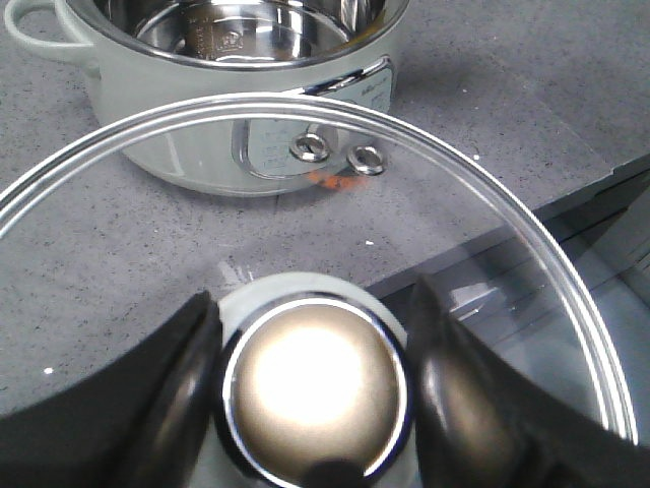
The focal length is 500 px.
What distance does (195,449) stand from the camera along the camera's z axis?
0.319 feet

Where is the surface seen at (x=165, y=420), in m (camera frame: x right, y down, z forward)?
(-0.026, 0.032, 0.081)

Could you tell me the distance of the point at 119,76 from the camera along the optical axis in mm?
305

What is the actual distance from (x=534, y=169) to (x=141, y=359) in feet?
1.389

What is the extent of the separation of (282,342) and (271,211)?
290 millimetres

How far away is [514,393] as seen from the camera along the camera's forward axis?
0.080 meters

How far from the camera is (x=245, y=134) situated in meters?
0.307

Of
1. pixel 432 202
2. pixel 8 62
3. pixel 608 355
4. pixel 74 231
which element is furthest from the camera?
pixel 8 62

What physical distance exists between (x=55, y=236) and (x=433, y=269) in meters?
0.281

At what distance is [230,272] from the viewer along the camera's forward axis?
14.05 inches

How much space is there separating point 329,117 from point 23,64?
388 millimetres

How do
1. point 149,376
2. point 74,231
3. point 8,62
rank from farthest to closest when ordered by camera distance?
point 8,62 > point 74,231 > point 149,376

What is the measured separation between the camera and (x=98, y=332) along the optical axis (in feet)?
1.062

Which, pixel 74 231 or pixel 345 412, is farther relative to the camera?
pixel 74 231

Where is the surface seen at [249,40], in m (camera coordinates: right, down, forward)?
(-0.069, -0.164, 0.452)

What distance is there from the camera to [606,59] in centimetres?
54.9

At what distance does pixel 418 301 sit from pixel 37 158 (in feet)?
1.272

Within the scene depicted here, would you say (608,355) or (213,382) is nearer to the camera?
(213,382)

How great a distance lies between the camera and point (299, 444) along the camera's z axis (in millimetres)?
97

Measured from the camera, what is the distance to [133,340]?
1.059ft

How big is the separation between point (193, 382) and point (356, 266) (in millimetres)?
280

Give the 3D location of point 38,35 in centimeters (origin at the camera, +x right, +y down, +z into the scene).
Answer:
(-28.3, -18.3, 49.4)

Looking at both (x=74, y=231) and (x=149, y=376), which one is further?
(x=74, y=231)
